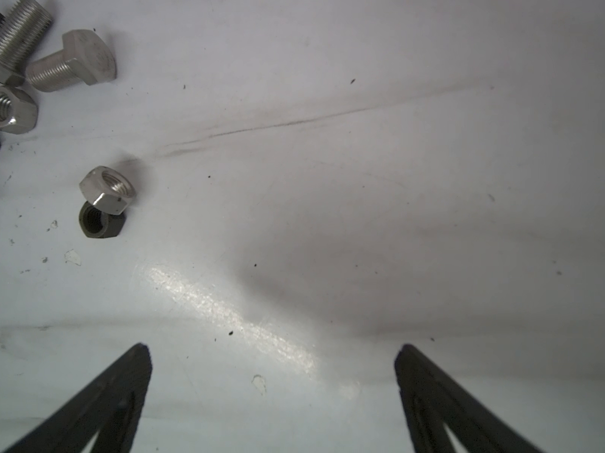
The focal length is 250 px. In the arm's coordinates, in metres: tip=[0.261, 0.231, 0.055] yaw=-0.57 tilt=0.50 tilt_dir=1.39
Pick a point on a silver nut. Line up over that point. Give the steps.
Silver nut: pixel (107, 189)
Going straight down, the gripper lands at: (285, 314)
Gap right in the image ≈ -0.090 m
Gap up in the image ≈ 0.062 m
Image right, in the arm's axes = (cos(yaw), sin(yaw)) = (cos(-0.57), sin(-0.57)) = (0.842, -0.540)
Image up, in the arm's axes = (-sin(yaw), cos(yaw)) = (0.540, 0.842)
Move = gap right · image right + gap up · image up = -0.090 · (0.842, -0.540) + 0.062 · (0.540, 0.842) = (-0.042, 0.101) m
New position = tip + move = (0.261, 0.231) + (-0.042, 0.101) = (0.219, 0.332) m
Length of the move = √((-0.042)² + 0.101²) = 0.109 m
Lined up to begin with (within 0.02 m)? 0.109 ≥ 0.02, so no
